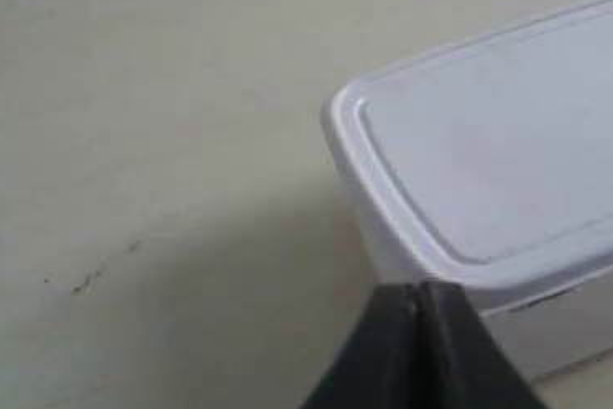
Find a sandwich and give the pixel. I don't see the sandwich anywhere in the frame.
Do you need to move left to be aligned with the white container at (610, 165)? nope
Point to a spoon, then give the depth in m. I can't find the spoon in this picture.
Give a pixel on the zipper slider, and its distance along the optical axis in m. I can't find the zipper slider in this picture.
